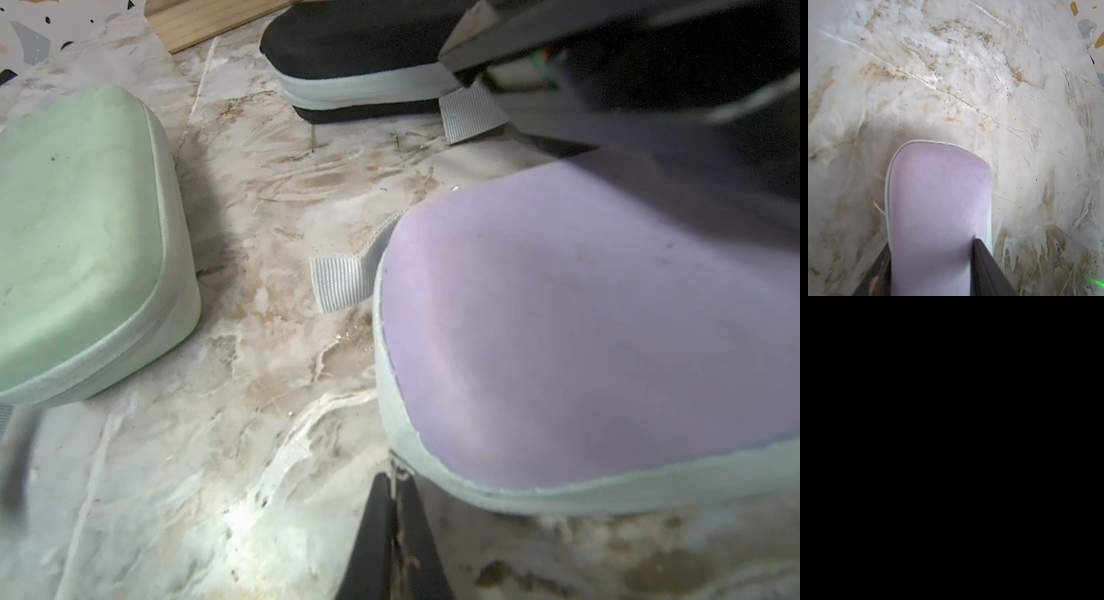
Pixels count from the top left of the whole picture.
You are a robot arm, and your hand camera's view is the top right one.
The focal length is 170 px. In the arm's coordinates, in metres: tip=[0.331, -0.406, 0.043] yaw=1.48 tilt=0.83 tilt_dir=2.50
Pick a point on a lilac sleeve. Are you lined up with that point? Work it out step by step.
Lilac sleeve: at (939, 195)
Where the gripper would land if it went straight down: (937, 247)
Error right in the image ≈ -0.009 m
Error up in the image ≈ 0.027 m
Image right, in the arm's axes = (cos(yaw), sin(yaw)) = (cos(1.48), sin(1.48)) = (0.091, 0.996)
Image up, in the arm's axes = (-sin(yaw), cos(yaw)) = (-0.996, 0.091)
Move = error right × image right + error up × image up = -0.009 × (0.091, 0.996) + 0.027 × (-0.996, 0.091) = (-0.028, -0.007) m
New position = tip + move = (0.331, -0.406) + (-0.028, -0.007) = (0.303, -0.413) m
Distance to move = √((-0.028)² + (-0.007)²) = 0.029 m
Lined up (within 0.02 m)? 0.029 ≥ 0.02, so no
